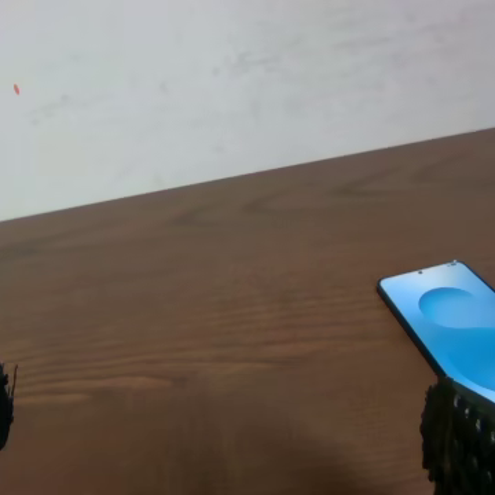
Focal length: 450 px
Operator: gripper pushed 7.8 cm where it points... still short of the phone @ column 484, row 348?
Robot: Yes
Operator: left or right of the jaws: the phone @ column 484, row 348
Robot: right
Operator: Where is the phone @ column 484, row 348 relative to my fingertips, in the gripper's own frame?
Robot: 17.6 cm to the right, 11.4 cm down and 16.0 cm forward
